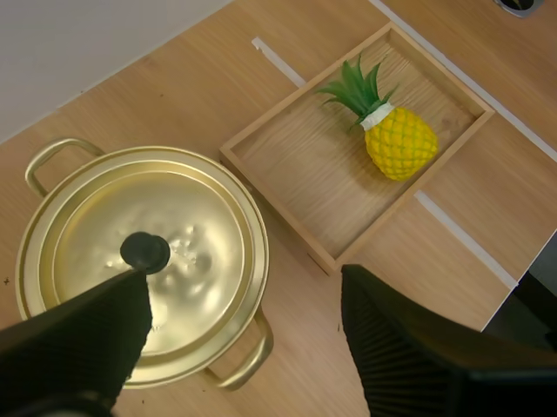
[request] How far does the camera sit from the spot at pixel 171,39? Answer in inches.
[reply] 15 inches from the camera.
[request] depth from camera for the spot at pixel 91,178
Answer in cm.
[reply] Estimated at 25 centimetres.
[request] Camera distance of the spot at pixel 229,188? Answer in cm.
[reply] Approximately 26 centimetres.
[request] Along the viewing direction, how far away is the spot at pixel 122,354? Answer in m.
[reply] Roughly 0.10 metres.
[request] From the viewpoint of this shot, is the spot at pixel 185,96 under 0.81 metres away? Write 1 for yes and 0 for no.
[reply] 1
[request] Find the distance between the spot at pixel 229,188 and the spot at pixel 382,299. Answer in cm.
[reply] My estimate is 19 centimetres.
